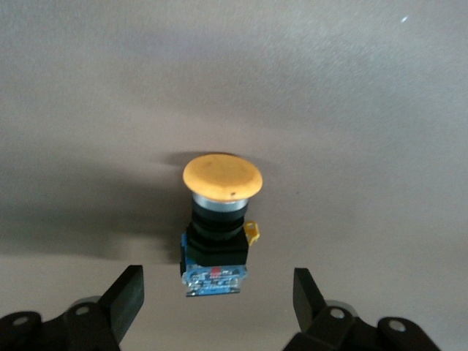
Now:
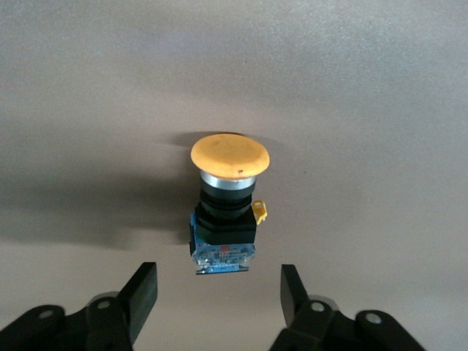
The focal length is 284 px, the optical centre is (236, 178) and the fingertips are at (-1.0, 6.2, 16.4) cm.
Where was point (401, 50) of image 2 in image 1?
[392, 75]
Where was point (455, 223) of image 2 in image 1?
[445, 243]
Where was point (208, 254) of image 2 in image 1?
[199, 276]
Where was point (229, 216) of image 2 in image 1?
[220, 238]
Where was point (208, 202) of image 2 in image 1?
[199, 223]
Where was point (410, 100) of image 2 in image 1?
[400, 124]
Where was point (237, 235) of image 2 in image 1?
[228, 256]
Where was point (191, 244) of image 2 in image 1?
[181, 265]
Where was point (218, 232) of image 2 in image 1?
[209, 254]
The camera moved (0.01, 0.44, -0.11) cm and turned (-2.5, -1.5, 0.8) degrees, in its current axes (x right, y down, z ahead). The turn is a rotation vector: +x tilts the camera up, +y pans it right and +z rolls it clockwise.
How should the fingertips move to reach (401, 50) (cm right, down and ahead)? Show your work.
In image 1: (392, 75)
Lens distortion: small
With the camera's turn undone = (392, 75) rotated by (2.5, 1.5, -0.8) degrees = (403, 57)
Disparity in y = 57 - 50 = 7 px, too small to triangulate
Depth ≈ 14.5 cm
Right of the camera = (x - centre x) * depth / focal length = (401 - 236) * 14.5 / 284 = 8.4 cm
Down from the camera = (y - centre y) * depth / focal length = (50 - 178) * 14.5 / 284 = -6.5 cm
From the fingertips = (right, down, depth) - fingertips = (8.4, -6.5, 14.5) - (-1.0, 6.2, 16.4) = (9.4, -12.7, -1.9) cm
Between the fingers? no
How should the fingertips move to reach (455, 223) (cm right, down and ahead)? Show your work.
In image 1: (445, 243)
Lens distortion: small
With the camera's turn undone = (445, 243) rotated by (2.5, 1.5, -0.8) degrees = (456, 228)
Disparity in y = 228 - 223 = 5 px, too small to triangulate
Depth ≈ 22.3 cm
Right of the camera ≈ 17.4 cm
Down from the camera ≈ 3.6 cm
From the fingertips = (right, down, depth) - fingertips = (17.4, 3.6, 22.3) - (-1.0, 6.2, 16.4) = (18.4, -2.6, 5.9) cm
Between the fingers? no
